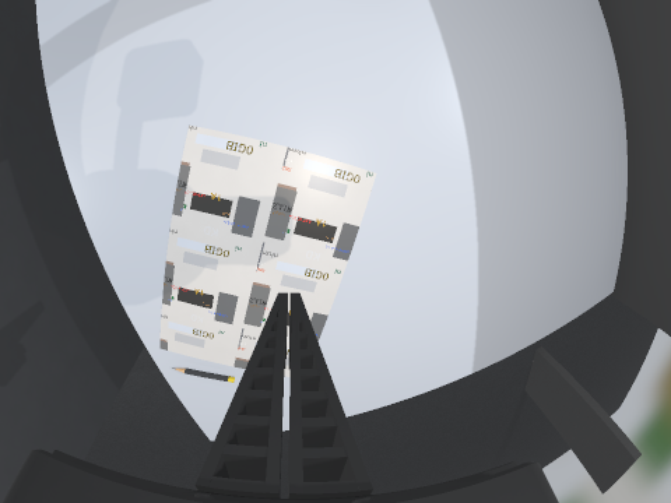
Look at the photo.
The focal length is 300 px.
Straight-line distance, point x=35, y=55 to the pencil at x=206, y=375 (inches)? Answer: around 38.0 in
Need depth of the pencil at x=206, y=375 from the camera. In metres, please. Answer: around 0.373 m
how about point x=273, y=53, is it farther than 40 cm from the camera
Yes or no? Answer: no
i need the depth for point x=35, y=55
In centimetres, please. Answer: around 40.2 cm
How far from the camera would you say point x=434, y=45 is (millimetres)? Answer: around 288 mm
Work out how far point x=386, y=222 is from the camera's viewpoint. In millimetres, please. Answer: around 350 mm
